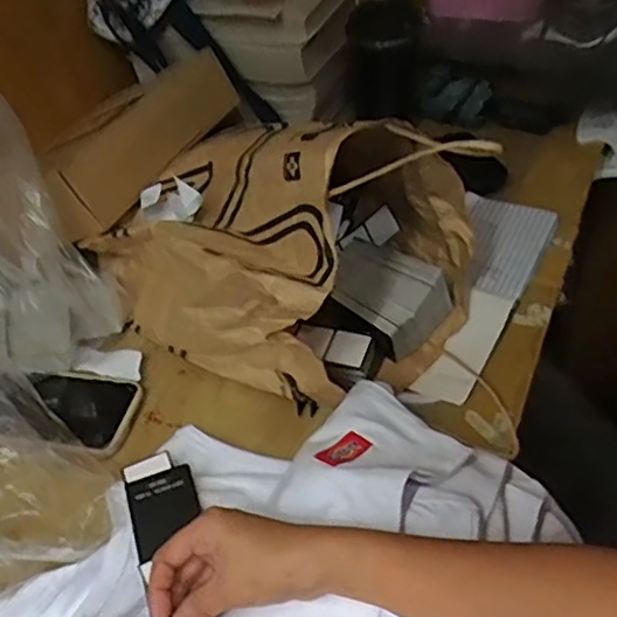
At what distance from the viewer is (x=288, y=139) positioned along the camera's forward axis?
53.4cm

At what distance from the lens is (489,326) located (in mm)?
616

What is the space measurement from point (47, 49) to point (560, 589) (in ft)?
2.566

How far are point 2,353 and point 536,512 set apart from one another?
460 mm

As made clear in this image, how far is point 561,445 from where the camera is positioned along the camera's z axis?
108.2 centimetres

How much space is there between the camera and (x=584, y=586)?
0.344 m

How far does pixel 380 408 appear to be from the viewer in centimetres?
50.0

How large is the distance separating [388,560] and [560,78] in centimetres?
66.9

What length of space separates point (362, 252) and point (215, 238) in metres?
0.154

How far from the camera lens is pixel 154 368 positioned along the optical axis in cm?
63.6

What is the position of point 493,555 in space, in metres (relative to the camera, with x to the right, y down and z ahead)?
(0.101, 0.135, 0.375)

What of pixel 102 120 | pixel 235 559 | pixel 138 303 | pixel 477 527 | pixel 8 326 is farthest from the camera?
pixel 102 120

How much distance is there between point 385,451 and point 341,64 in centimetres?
52.8

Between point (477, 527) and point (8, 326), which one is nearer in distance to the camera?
point (477, 527)

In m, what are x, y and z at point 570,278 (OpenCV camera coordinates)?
(0.467, -0.053, 1.229)

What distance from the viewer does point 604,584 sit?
34.2cm

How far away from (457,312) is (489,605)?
0.307 metres

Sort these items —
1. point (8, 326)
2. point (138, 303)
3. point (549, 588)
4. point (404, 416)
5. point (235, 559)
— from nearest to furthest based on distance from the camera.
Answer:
1. point (549, 588)
2. point (235, 559)
3. point (404, 416)
4. point (8, 326)
5. point (138, 303)

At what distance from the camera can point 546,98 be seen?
88.3cm

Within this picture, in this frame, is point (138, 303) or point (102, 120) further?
point (102, 120)

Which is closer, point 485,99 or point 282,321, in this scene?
point 282,321

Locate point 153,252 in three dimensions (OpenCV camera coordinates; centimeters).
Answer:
(-14.1, -5.1, 62.0)

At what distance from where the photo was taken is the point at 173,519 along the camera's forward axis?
1.579 ft
